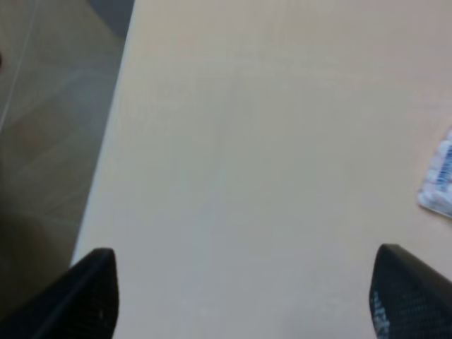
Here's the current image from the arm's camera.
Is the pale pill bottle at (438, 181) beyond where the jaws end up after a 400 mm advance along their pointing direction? no
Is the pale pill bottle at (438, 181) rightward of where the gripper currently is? yes
